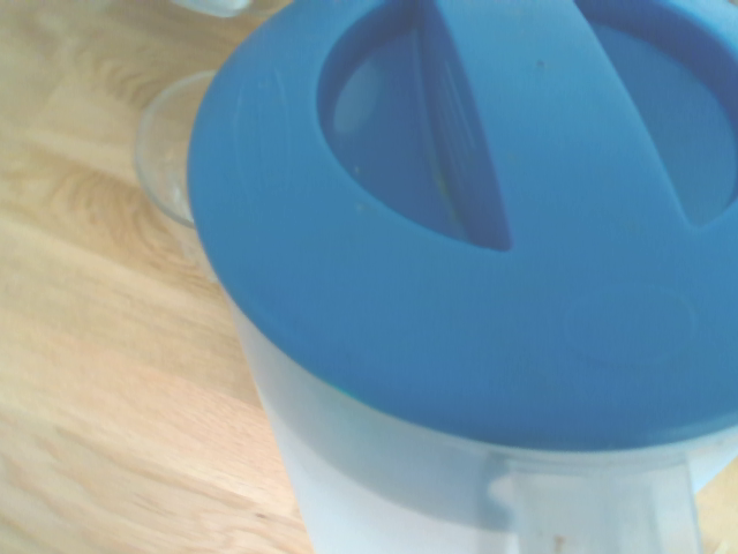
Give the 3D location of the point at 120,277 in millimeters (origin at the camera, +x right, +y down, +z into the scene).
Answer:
(-160, 4, 449)

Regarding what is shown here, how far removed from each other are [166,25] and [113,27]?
0.035m

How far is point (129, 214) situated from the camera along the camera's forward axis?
1.508 ft

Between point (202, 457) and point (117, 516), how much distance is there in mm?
57

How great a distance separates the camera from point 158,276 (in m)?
0.453

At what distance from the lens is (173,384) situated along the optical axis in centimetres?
43.8

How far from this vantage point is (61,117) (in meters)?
0.466

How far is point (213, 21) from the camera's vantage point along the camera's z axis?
503 millimetres

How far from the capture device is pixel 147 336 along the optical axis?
1.453 ft

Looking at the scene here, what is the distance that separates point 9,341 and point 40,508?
3.99 inches

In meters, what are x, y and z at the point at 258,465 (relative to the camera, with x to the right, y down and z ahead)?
(-0.069, 0.120, 0.432)

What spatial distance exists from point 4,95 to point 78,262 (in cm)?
12.3

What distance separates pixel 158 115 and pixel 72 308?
14.1 centimetres

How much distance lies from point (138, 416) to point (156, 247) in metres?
0.107

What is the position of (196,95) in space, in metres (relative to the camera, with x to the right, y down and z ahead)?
(-0.120, -0.122, 0.487)

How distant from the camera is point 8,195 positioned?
447 mm

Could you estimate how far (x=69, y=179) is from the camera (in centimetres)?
45.8

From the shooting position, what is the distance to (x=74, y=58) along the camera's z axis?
1.562ft
